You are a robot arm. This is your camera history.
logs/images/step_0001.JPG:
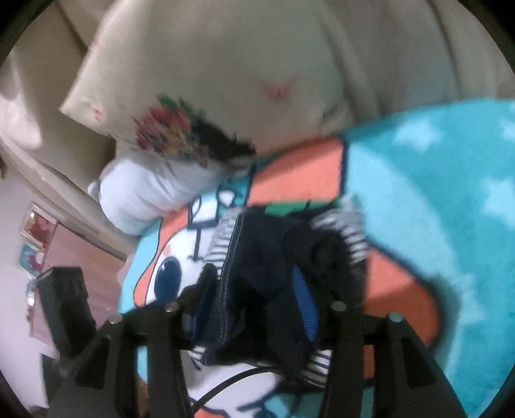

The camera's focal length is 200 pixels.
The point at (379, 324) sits 6.6 cm from the camera.
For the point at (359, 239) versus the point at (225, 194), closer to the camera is the point at (359, 239).
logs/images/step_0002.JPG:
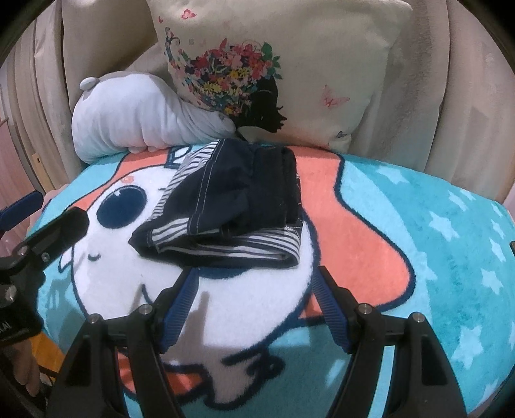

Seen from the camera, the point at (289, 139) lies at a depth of 29.9 cm.
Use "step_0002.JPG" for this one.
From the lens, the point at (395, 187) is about 24.0 cm away.
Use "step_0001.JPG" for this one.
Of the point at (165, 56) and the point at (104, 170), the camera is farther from the point at (104, 170).
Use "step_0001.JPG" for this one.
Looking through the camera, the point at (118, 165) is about 31.6 cm away.
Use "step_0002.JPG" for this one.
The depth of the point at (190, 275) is 10.6 cm.
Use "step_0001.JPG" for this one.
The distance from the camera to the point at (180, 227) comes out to 36.9 cm.
